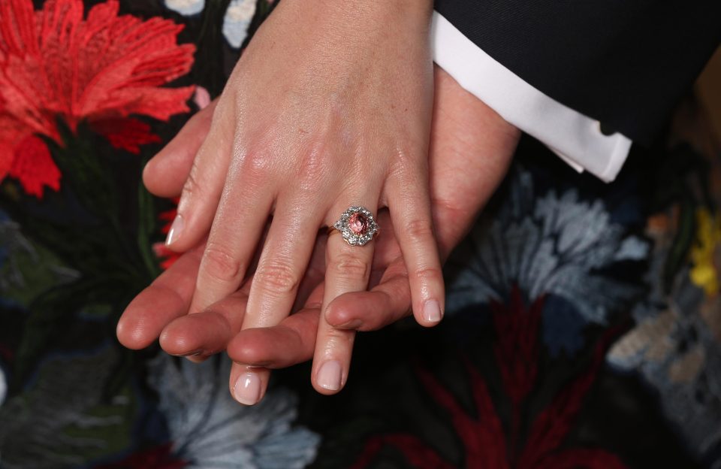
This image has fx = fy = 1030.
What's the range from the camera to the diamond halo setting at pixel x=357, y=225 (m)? About 0.38 m.
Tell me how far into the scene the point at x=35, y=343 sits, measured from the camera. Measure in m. Its depth is about 0.42 m.
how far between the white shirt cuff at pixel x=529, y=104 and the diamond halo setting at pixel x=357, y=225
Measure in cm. About 9 cm.
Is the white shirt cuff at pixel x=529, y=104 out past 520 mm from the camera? Nope
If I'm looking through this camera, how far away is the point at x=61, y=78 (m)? The depth is 0.40 m.
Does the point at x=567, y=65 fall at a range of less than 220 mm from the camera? Nope
